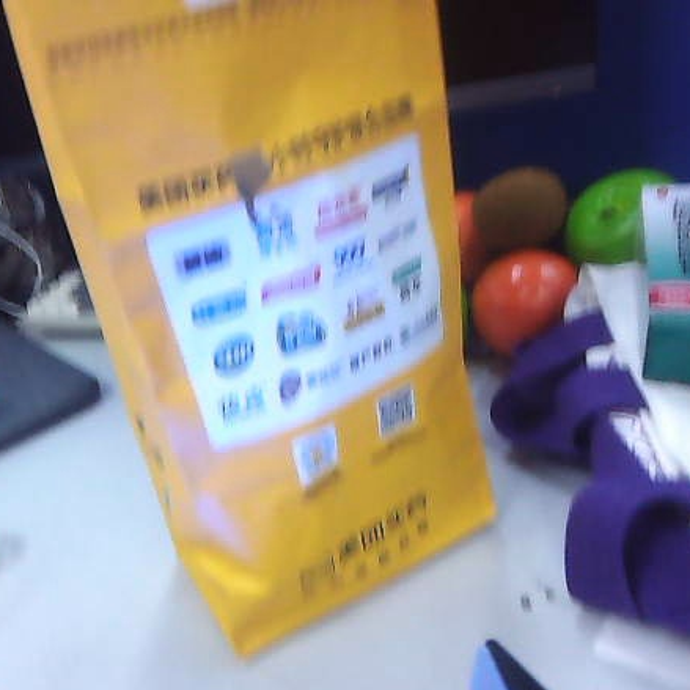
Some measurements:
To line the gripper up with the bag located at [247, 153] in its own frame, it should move 1 millimeter to the left and 22 millimeters up.
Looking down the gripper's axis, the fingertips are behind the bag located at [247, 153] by 171 millimeters.
